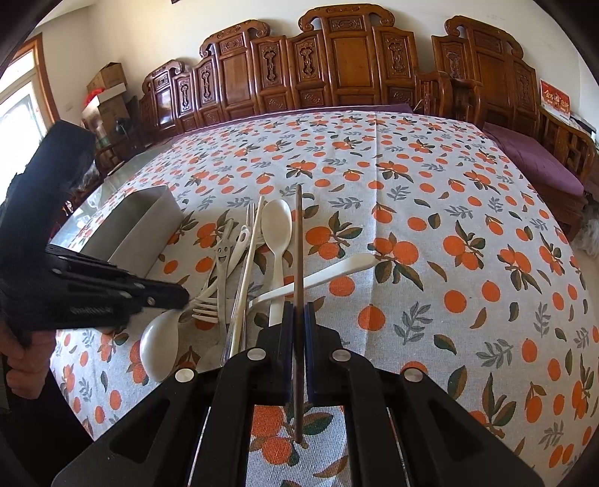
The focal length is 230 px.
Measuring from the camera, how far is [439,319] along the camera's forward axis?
0.14 m

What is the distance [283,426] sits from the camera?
0.382 feet

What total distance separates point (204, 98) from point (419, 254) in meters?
1.66

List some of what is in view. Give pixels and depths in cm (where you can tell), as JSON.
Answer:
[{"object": "orange-print tablecloth", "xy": [449, 225], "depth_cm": 20.5}, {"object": "white spatula", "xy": [337, 272]}, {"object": "dark brown chopstick", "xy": [298, 244]}]

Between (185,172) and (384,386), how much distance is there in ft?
1.69

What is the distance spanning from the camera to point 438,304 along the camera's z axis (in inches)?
6.03

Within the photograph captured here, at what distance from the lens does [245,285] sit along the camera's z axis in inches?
7.26

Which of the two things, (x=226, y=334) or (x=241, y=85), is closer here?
(x=226, y=334)

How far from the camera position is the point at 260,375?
72mm

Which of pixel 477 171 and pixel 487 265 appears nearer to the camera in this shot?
pixel 487 265

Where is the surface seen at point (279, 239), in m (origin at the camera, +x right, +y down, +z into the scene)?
(-0.019, -0.013, 0.226)

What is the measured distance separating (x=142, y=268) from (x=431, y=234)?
1.051 ft

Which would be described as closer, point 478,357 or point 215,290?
point 478,357

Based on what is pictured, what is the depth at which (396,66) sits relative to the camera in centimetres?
80.9

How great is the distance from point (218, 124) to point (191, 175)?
1118mm

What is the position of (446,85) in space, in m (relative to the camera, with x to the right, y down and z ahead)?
(0.437, -0.491, 0.436)

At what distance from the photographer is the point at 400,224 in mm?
218

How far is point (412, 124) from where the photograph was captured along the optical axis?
431mm
